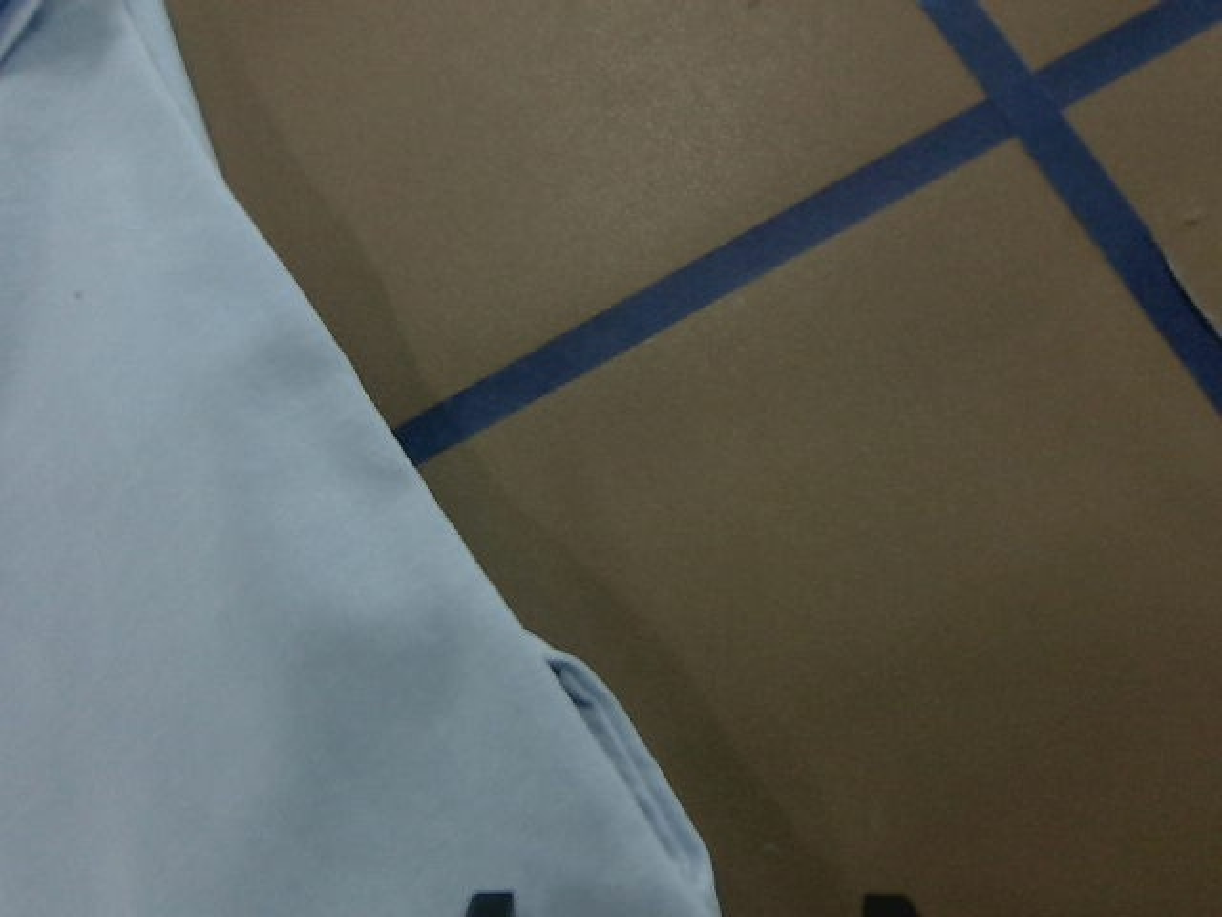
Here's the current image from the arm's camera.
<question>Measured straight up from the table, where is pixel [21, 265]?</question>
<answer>about 0.000 m</answer>
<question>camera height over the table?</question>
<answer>about 0.173 m</answer>
